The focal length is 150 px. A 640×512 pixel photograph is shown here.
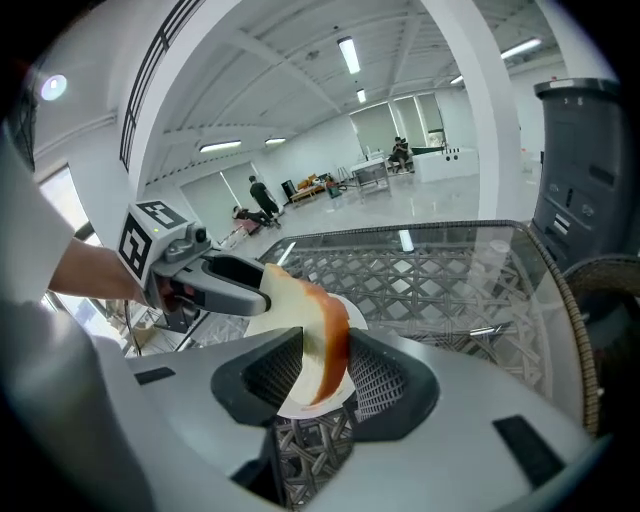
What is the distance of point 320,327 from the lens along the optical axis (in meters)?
0.096

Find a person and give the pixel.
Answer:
[258,195]

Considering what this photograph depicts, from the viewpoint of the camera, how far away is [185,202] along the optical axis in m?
3.157

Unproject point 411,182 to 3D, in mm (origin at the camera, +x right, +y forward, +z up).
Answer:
(2410, 3367, 1953)

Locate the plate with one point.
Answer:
[352, 312]

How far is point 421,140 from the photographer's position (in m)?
4.276

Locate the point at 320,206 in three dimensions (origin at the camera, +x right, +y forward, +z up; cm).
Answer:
(2.9, 443.0, 152.6)

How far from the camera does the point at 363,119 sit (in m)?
4.483

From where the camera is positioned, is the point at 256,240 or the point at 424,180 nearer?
the point at 424,180

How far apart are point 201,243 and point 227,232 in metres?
5.200

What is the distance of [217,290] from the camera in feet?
0.409

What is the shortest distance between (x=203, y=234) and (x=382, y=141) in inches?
274.70

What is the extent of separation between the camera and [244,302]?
12.6 centimetres

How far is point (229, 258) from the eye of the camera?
178 millimetres

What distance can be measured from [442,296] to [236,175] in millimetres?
6503

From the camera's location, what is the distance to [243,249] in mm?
4107

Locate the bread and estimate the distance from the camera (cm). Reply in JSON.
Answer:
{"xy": [322, 335], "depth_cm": 9.4}

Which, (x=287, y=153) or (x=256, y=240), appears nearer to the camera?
(x=256, y=240)

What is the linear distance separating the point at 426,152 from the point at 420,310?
6.481m

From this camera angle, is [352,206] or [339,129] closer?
[352,206]
